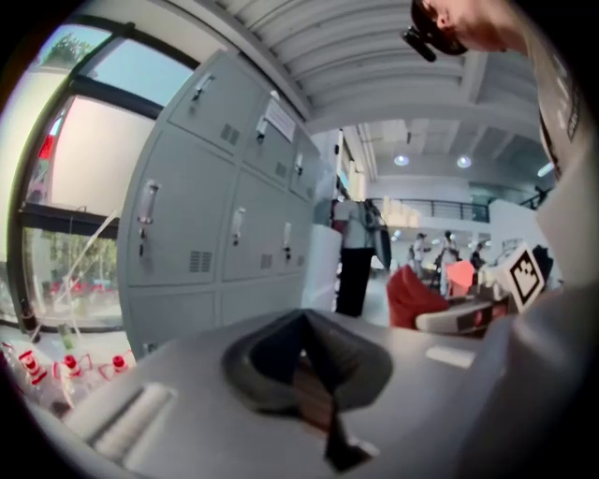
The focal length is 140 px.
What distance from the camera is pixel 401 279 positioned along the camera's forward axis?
0.158 metres

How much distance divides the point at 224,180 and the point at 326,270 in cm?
96.7

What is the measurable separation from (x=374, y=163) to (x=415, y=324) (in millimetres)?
7571

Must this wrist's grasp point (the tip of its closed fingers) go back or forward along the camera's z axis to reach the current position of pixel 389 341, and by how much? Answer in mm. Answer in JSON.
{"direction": "back", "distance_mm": 63}

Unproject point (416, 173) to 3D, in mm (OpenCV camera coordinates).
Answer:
(5533, -3149, 5235)

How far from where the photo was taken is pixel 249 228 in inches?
21.20

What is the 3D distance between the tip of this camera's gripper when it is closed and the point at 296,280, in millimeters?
775

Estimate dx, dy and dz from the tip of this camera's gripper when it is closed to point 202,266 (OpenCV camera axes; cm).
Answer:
(-31.7, 3.1, 27.9)

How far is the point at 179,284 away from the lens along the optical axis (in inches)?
12.80

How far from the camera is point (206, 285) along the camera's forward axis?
0.399m

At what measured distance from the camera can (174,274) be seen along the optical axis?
31.5 cm

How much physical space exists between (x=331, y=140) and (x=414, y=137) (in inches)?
171.19

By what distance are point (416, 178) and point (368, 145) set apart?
10.331 feet

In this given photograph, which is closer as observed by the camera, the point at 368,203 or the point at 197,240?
the point at 197,240

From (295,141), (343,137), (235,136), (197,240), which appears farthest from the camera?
(343,137)

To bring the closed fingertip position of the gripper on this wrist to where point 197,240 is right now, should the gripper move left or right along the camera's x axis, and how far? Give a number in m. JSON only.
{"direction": "left", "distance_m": 0.322}

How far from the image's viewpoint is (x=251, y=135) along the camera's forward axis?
18.99 inches

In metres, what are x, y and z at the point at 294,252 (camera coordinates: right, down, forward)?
(-0.037, 0.074, 0.818)

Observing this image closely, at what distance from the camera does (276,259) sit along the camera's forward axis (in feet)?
2.267

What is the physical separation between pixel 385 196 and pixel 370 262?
6.344 m

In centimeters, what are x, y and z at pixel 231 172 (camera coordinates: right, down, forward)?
(-24.5, -23.8, 44.4)

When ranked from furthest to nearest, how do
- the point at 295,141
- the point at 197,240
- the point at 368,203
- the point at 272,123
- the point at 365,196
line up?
the point at 365,196
the point at 368,203
the point at 295,141
the point at 272,123
the point at 197,240

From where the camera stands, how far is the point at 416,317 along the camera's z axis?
0.134m

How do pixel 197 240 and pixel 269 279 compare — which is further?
pixel 269 279

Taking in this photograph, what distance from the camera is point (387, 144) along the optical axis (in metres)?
4.578

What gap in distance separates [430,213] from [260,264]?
788.3cm

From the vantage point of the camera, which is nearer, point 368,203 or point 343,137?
point 368,203
